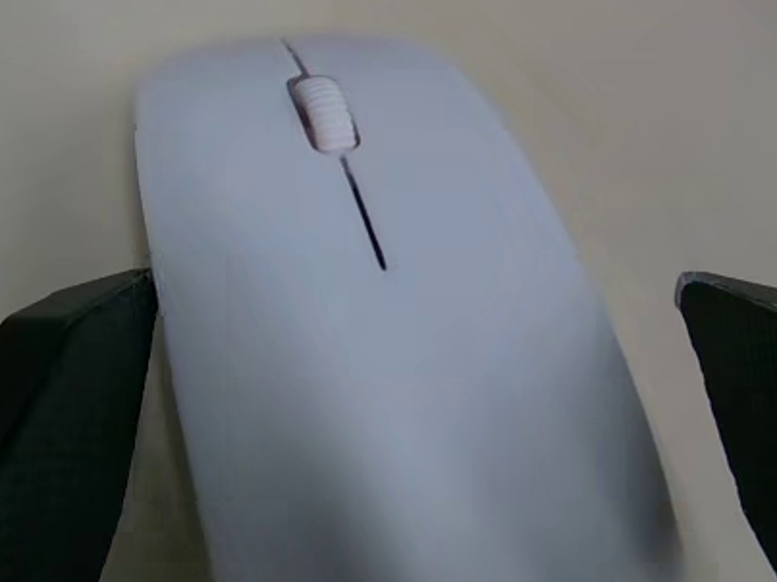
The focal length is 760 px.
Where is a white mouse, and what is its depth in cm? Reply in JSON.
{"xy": [432, 494], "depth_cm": 7.5}
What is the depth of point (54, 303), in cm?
8.0
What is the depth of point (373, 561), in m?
0.073
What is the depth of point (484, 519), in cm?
7.5
